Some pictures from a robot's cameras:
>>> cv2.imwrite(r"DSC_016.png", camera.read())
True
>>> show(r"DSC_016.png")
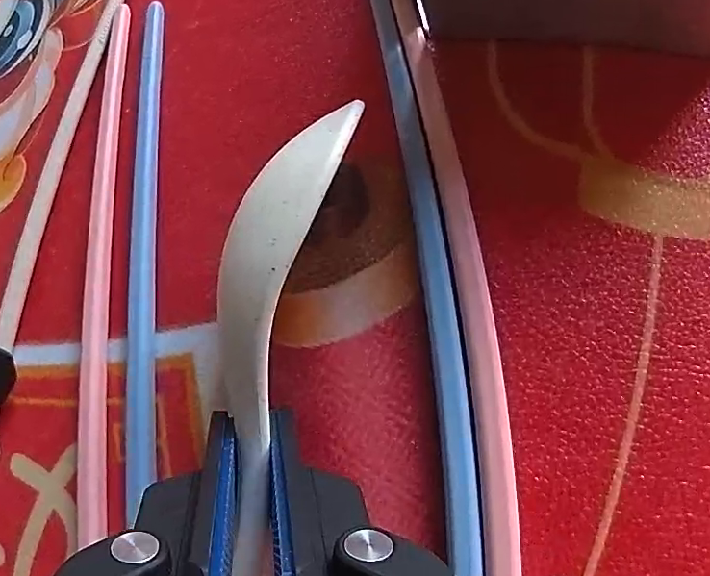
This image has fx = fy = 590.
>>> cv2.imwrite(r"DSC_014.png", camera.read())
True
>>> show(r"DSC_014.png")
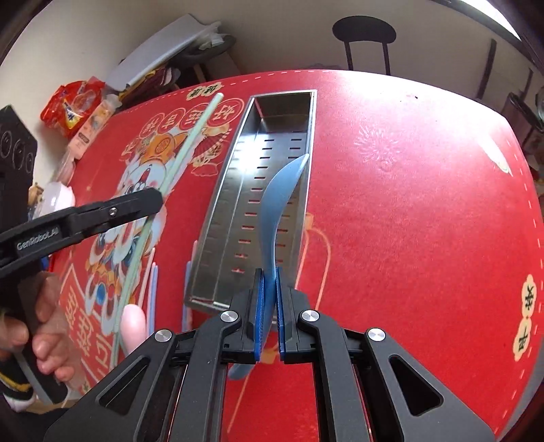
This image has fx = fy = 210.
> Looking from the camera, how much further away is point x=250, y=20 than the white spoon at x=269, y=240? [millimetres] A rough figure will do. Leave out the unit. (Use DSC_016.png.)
51
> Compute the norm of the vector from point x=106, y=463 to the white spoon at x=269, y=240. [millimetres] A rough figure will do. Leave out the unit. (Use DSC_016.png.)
75
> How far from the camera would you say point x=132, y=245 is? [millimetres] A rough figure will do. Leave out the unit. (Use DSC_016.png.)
146
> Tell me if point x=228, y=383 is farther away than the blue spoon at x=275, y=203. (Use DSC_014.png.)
Yes
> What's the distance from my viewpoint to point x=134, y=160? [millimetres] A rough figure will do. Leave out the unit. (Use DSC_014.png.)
363
